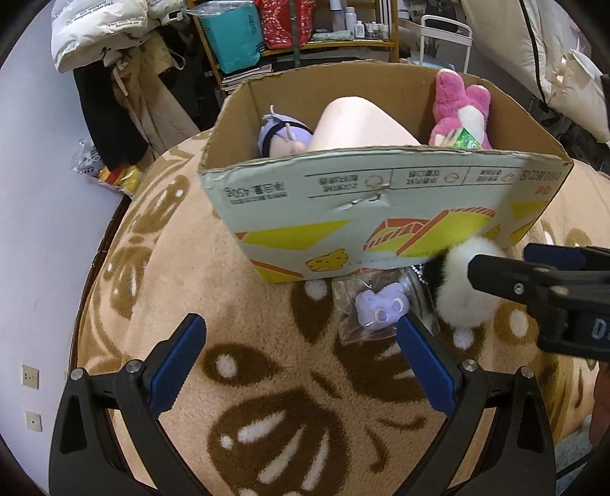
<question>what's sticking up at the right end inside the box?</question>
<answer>it's a pink fuzzy toy with what look like ears.</answer>
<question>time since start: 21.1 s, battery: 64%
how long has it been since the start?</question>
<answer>21.1 s</answer>
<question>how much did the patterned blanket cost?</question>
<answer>i can't tell what it cost just from a photo.</answer>
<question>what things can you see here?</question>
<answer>a cardboard box, soft toys, a patterned blanket, gripper fingers, wall outlets, hanging clothes and a shelf</answer>
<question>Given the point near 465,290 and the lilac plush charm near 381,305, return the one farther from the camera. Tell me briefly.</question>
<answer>Farther: the lilac plush charm</answer>
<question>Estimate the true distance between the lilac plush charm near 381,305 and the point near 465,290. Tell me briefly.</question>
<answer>Best guess: 2.4 inches.</answer>
